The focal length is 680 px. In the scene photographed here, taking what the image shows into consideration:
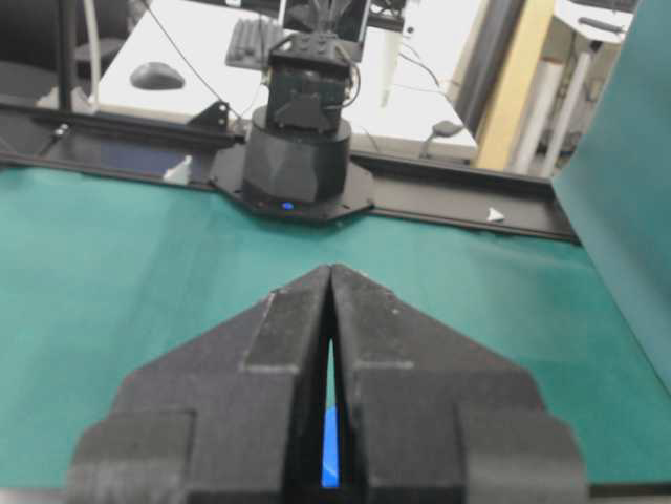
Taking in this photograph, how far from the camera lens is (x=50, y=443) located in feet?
1.53

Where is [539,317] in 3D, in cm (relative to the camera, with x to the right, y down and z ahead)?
(21.3, 5.6, 69.8)

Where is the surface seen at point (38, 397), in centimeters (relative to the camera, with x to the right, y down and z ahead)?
(-21.6, 9.9, 50.1)

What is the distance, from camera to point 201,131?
937 millimetres

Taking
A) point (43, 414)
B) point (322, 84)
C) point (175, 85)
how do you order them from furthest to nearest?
point (175, 85) > point (322, 84) > point (43, 414)

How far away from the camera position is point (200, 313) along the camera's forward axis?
0.62 metres

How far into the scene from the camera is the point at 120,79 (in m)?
1.11

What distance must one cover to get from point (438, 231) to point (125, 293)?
0.39 metres

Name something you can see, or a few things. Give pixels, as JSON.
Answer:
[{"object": "gear", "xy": [330, 446]}]

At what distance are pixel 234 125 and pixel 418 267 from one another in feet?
1.27

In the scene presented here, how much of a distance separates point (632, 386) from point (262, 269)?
1.209ft

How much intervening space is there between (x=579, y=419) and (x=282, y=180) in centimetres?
39.3

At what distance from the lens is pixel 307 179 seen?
76.1 centimetres

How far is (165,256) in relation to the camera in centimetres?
69.0

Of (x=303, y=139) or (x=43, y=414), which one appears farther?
(x=303, y=139)

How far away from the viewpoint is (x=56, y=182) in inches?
31.51

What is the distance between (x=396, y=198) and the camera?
90.4 centimetres
